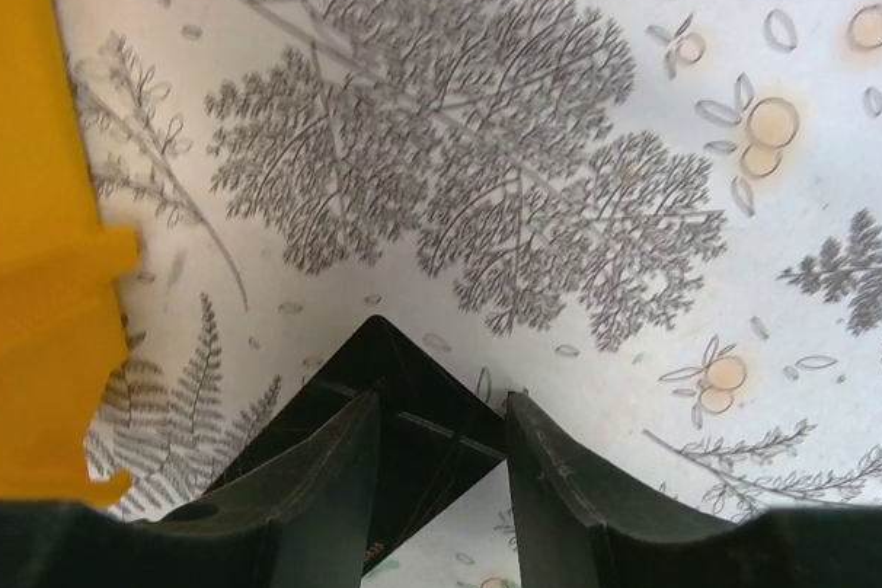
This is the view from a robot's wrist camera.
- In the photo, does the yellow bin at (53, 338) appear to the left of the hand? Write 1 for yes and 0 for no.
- 1
